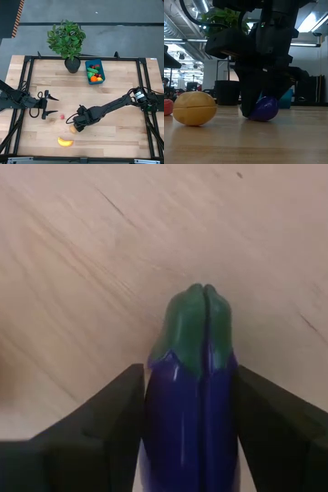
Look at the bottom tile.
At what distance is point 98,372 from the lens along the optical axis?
0.117m

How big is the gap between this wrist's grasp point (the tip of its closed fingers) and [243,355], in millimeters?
20

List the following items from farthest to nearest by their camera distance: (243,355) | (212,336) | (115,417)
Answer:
1. (243,355)
2. (212,336)
3. (115,417)

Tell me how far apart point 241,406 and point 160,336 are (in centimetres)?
3.3

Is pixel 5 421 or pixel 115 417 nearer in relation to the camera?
pixel 115 417

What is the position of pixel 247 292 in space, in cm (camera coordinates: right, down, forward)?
(3.0, -1.3, 10.7)

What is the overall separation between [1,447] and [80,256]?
0.296 ft

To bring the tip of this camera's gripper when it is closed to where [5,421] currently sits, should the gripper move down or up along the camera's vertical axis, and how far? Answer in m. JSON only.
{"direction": "down", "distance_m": 0.022}

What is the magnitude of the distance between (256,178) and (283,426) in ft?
0.271

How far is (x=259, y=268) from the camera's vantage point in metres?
0.106

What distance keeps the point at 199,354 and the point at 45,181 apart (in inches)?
3.48

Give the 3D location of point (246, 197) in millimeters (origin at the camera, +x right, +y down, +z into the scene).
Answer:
(29, -46, 104)

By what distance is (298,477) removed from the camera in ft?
0.215

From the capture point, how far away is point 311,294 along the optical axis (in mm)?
104

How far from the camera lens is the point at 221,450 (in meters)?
0.084

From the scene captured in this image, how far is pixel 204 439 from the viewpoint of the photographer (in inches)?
3.29

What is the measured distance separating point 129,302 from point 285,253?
0.060m

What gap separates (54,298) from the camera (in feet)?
0.382

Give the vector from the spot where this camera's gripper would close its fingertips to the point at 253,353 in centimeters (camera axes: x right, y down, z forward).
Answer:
(2.2, -0.9, 0.0)

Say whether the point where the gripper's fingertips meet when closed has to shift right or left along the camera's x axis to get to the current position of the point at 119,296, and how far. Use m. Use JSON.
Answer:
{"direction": "left", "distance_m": 0.028}

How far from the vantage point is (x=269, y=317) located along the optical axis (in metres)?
0.107

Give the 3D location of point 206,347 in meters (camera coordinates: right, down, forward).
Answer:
(0.013, 0.006, 0.089)

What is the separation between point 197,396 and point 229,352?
0.017 meters

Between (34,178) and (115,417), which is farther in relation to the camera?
(34,178)

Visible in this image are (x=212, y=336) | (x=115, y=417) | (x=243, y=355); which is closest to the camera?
(x=115, y=417)

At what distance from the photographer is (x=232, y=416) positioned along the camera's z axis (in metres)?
0.089
